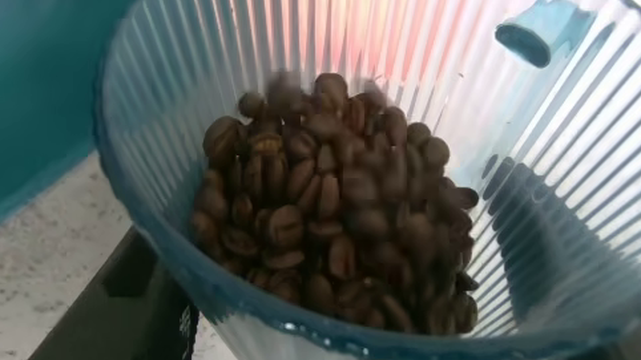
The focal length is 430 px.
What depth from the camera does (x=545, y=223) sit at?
0.112 m

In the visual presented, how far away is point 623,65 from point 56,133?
172 millimetres

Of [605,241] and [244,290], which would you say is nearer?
[244,290]

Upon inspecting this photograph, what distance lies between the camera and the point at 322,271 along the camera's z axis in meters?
0.108

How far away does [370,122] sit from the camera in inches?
5.08

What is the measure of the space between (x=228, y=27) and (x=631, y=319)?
10.5 centimetres

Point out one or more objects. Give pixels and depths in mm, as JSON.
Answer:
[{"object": "ribbed translucent blue-green cup", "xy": [430, 102], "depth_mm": 138}]

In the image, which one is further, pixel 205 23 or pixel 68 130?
pixel 68 130

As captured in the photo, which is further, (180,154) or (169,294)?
(180,154)

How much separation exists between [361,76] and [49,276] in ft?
0.617

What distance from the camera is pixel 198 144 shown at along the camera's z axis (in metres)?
0.114

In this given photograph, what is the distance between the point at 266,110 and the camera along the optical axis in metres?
0.123

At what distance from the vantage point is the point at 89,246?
0.752 feet

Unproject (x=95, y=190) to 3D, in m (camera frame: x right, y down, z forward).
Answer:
(-0.120, 0.006, 0.229)

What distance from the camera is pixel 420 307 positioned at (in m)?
0.108

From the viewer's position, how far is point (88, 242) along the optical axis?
22.9cm

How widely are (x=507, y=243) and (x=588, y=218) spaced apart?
2.5cm

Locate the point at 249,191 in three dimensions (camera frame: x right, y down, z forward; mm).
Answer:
(-18, 3, 112)
